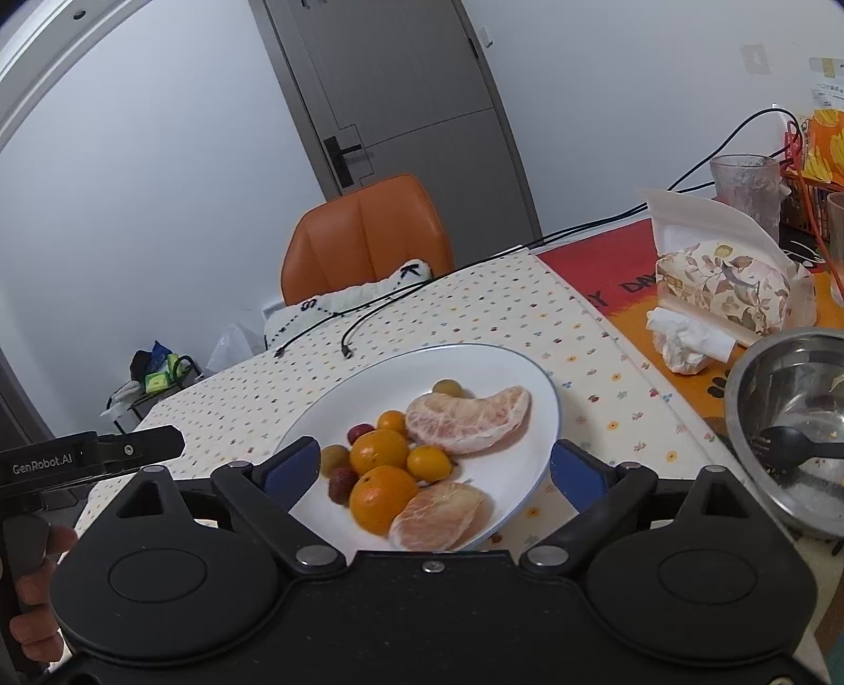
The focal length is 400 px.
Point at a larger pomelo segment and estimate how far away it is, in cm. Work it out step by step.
Location: (467, 419)
Edges: (405, 426), (525, 417)
Apparent size = √((525 − 405)² + (426 − 417)²) = 120 px
Actual size ≈ 8.0 cm
Distance = focal length × actual size ÷ apparent size = 400 × 8.0 ÷ 120 = 26.7 cm
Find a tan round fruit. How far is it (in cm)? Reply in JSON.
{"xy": [335, 456], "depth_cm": 26.4}
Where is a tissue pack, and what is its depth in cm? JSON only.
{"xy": [723, 285], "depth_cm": 23.6}
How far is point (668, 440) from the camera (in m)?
0.200
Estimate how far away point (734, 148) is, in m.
0.495
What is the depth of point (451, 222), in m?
1.689
